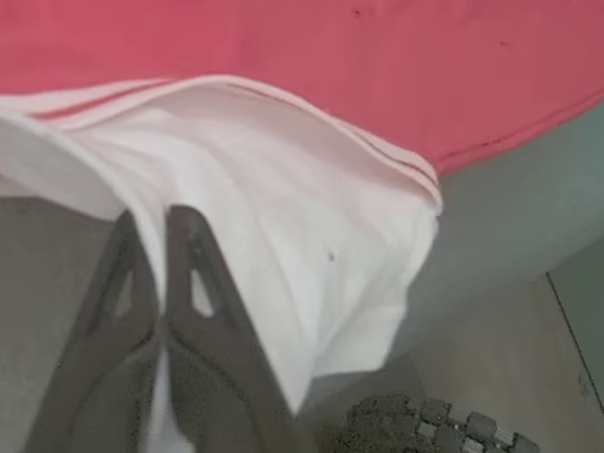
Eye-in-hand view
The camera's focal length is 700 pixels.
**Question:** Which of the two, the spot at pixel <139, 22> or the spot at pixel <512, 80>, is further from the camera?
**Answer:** the spot at pixel <512, 80>

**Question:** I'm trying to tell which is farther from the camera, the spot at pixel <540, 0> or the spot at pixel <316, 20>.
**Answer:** the spot at pixel <540, 0>

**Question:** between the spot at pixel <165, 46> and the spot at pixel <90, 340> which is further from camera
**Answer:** the spot at pixel <165, 46>

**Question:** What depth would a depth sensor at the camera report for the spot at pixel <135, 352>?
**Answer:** 7.7 cm

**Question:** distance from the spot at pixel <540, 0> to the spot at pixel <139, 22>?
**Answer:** 21.1 cm

